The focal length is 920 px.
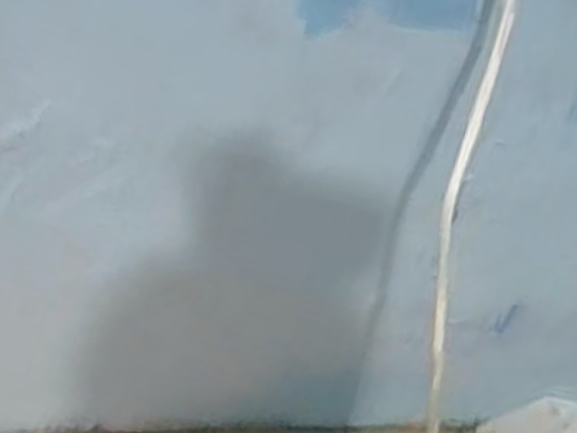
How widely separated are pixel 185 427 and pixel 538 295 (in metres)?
0.33

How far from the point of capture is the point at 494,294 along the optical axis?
0.66 meters

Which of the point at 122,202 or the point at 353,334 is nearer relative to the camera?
the point at 122,202

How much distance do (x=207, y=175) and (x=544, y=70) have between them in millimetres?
208

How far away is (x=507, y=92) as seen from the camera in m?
0.51

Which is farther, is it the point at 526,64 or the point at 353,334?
the point at 353,334

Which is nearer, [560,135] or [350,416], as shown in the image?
[560,135]

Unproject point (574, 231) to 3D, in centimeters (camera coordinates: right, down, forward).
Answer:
(19.2, 1.0, 61.1)

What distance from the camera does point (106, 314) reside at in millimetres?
677

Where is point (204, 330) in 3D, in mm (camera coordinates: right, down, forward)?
(-64, 86, 700)

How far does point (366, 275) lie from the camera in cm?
63.8

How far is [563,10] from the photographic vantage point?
474 mm

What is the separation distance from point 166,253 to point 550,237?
0.851 feet

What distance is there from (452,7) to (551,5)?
0.05 m

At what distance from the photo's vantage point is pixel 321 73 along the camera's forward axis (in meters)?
0.50

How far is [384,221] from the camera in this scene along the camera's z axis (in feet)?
1.95

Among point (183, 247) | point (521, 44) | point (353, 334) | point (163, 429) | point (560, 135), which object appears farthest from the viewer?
point (163, 429)

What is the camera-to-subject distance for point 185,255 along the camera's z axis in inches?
24.77

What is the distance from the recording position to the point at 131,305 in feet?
2.21

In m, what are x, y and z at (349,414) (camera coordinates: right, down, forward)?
(0.054, 0.174, 0.807)

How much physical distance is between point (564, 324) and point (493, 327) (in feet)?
0.19

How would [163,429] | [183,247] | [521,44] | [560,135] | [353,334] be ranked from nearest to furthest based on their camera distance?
[521,44] → [560,135] → [183,247] → [353,334] → [163,429]

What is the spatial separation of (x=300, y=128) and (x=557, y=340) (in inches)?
12.58
